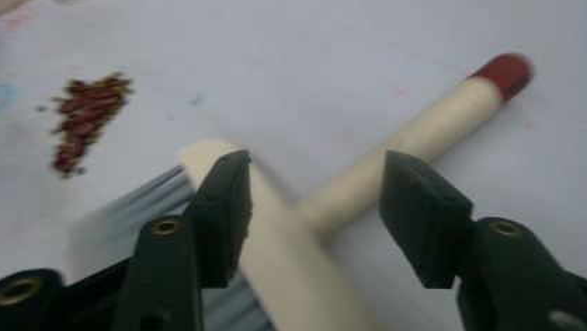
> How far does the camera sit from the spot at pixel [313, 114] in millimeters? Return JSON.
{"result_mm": 197}
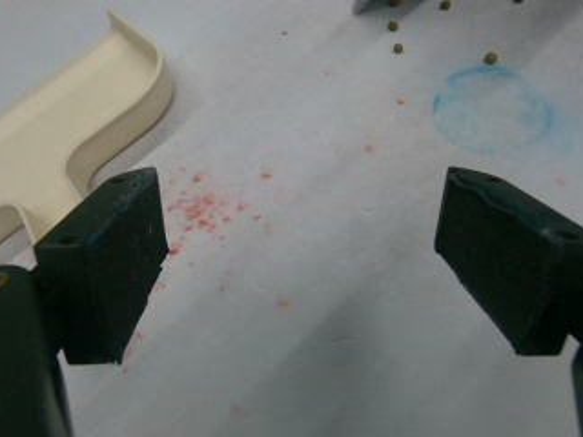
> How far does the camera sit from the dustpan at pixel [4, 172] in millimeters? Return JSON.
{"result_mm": 210}
